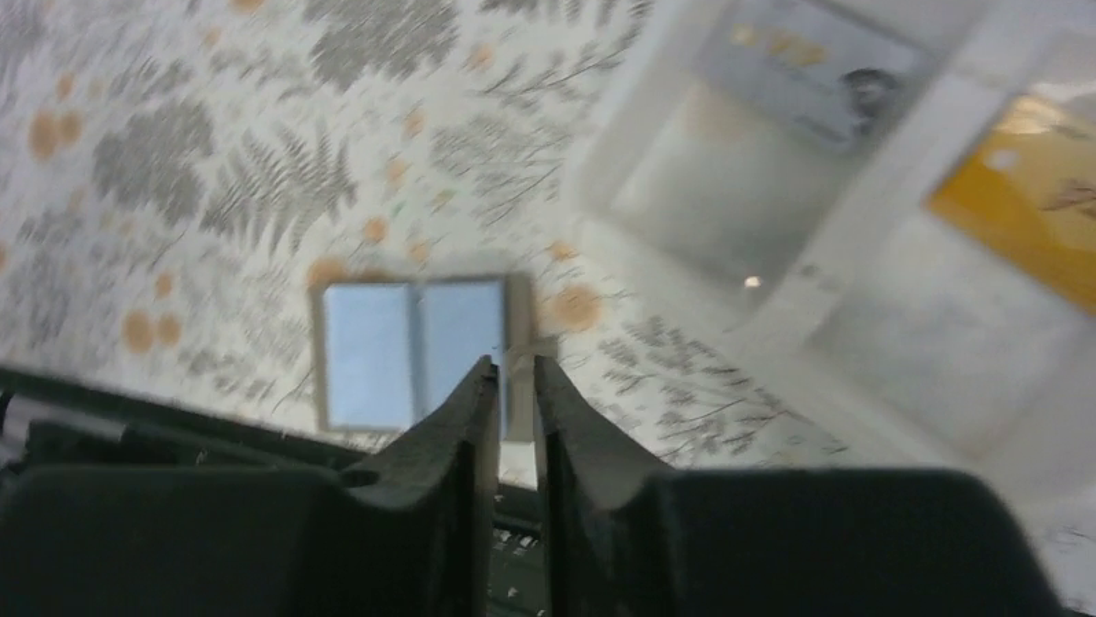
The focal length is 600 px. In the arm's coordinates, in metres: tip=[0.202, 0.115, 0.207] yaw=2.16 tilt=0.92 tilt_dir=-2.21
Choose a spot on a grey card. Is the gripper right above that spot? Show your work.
Grey card: pixel (819, 68)
Going straight down, the gripper lands at: (665, 316)
Error right in the picture ~ 0.077 m
Error up in the picture ~ 0.124 m
Picture right, in the arm's axes = (cos(yaw), sin(yaw)) = (cos(2.16), sin(2.16)) = (-0.556, 0.831)
Picture up, in the arm's axes = (-sin(yaw), cos(yaw)) = (-0.831, -0.556)
Move = error right * picture right + error up * picture up = 0.077 * (-0.556, 0.831) + 0.124 * (-0.831, -0.556) = (-0.146, -0.005) m
Target = tip + move = (0.202, 0.115) + (-0.146, -0.005) = (0.056, 0.110) m
Distance to move = sqrt((-0.146)**2 + (-0.005)**2) = 0.146 m
Lined up (within 0.02 m)? 0.146 >= 0.02, so no
